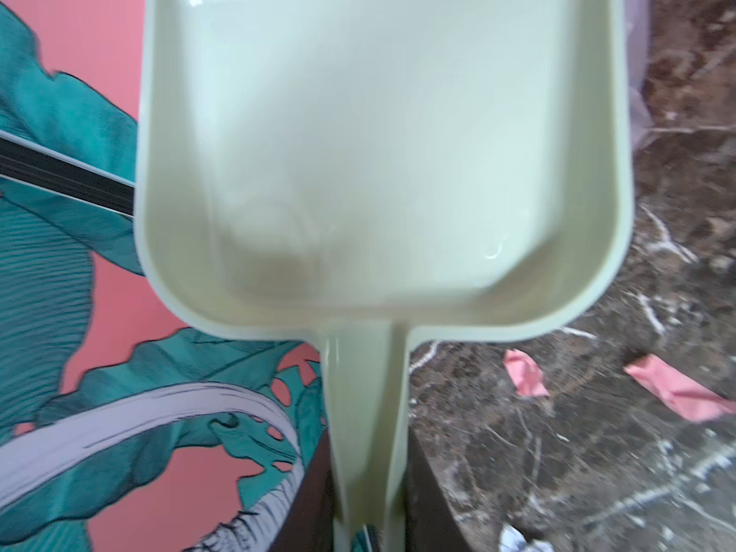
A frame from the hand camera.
> The surface at column 558, row 50 and the surface at column 142, row 335: which one is nearer to the camera?
surface at column 558, row 50
> Depth of the surface at column 370, row 70 from the viewer in cm? Leave out the unit.
9.2
> Check whether the surface at column 164, row 464 lies at a greater depth than the surface at column 169, row 110. Reply YES or NO.
YES
> Depth to the surface at column 154, row 416, please. In cm, please. Leave out the unit.
37.2
> How far would I have to move to get from the surface at column 169, row 110 to the surface at column 142, row 335 in a straight line in cm? Leave out the unit.
41.7
> What distance separates the surface at column 164, row 464 from the surface at column 558, row 50 in cm? Leave out the unit.
46.8
> What's the depth of the surface at column 116, row 451 in this frame in cm? Leave out the unit.
33.1
